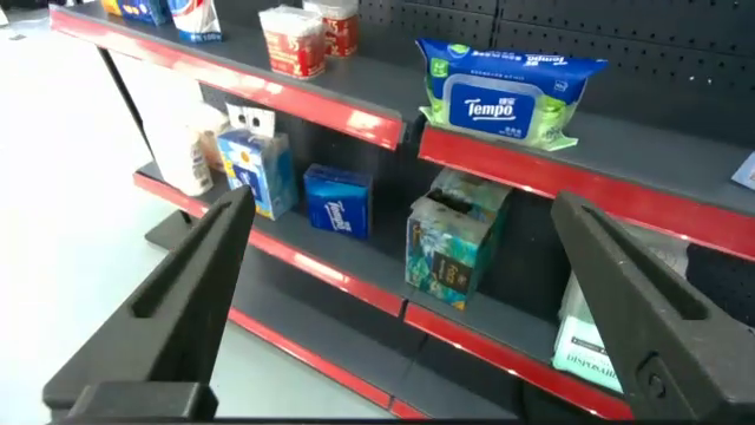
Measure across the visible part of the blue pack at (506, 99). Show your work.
Physical span ≈ 9.5 cm
Edge pixels: (502, 139), (512, 52)
Span in the image = √((512 − 502)² + (139 − 52)²) = 88 px
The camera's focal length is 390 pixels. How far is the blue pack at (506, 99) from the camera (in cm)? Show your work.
Distance = focal length × physical span / span in the image = 390 × 9.5 / 88 = 42.1 cm
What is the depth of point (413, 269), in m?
0.76
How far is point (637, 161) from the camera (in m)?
0.44
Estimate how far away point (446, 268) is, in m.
0.70
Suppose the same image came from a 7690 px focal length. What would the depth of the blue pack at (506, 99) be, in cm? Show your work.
Distance = focal length × physical span / span in the image = 7690 × 9.5 / 88 = 830.2 cm
